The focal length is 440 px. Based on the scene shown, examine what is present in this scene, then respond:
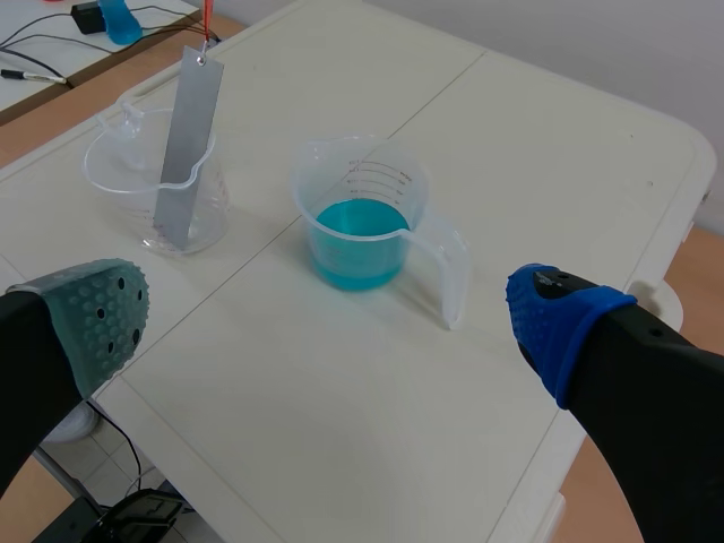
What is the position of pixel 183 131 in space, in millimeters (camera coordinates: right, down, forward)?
(-140, -104, 334)

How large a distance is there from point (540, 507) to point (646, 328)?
237 millimetres

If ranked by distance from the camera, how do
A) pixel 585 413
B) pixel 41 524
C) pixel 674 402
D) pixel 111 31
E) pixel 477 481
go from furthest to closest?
pixel 111 31 → pixel 41 524 → pixel 477 481 → pixel 585 413 → pixel 674 402

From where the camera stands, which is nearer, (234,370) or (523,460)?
(523,460)

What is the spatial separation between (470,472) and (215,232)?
264 millimetres

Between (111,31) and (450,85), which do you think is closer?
(450,85)

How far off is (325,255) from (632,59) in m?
0.532

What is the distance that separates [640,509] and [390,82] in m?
0.501

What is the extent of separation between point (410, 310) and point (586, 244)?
16.6cm

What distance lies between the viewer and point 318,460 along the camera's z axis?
28.1 centimetres

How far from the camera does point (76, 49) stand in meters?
0.905

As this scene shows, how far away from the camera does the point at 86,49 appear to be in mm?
905

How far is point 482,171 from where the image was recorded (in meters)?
0.425

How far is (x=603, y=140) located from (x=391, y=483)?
0.388 m

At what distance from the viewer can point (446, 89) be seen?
1.628 ft

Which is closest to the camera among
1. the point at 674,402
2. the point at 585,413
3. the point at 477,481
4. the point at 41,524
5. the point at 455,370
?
the point at 674,402

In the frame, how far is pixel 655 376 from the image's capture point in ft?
0.233

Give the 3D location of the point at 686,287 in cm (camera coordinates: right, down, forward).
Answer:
(45.3, 2.8, 62.4)

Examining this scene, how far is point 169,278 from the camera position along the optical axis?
35.9 cm

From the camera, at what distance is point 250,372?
1.030 ft

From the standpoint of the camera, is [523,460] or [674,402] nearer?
[674,402]

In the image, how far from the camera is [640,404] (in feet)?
0.243

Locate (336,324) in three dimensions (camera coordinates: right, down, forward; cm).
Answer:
(-2.4, 4.2, 33.6)
